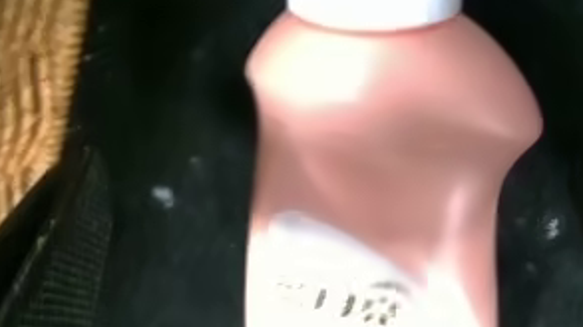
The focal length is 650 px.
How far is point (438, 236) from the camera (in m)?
0.107
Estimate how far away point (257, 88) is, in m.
0.108
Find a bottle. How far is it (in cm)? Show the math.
Position in the image: (400, 120)
Endpoints: (259, 135), (501, 185)
Span in the image = √((501 - 259)² + (185 - 135)²) = 247 px
Real span ≈ 4.1 cm
Depth = focal length · real span / span in the image = 650 · 4.1 / 247 = 10.8 cm
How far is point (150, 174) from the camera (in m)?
0.157
